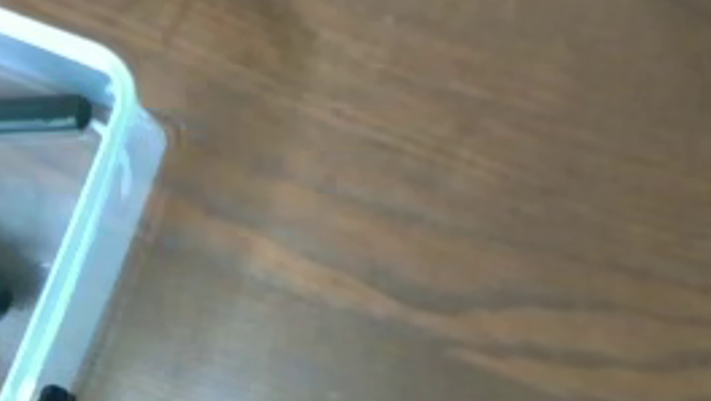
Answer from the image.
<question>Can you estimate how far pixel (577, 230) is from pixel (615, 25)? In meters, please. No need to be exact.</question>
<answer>About 0.10 m</answer>
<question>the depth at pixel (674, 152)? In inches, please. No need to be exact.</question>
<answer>About 16 in</answer>
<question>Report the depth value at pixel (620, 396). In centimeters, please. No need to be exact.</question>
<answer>About 39 cm</answer>
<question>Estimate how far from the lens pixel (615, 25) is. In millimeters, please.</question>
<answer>About 409 mm</answer>
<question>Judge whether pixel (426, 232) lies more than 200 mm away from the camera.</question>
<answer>Yep</answer>
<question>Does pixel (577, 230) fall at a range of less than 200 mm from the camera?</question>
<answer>Nope</answer>
